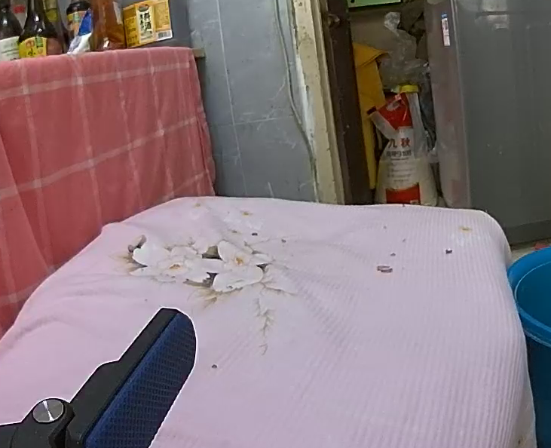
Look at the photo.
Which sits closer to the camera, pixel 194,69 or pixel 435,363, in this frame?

Pixel 435,363

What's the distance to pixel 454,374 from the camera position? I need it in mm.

Approx. 270 millimeters

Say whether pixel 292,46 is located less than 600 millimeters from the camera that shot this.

No

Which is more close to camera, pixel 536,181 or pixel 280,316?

Pixel 280,316

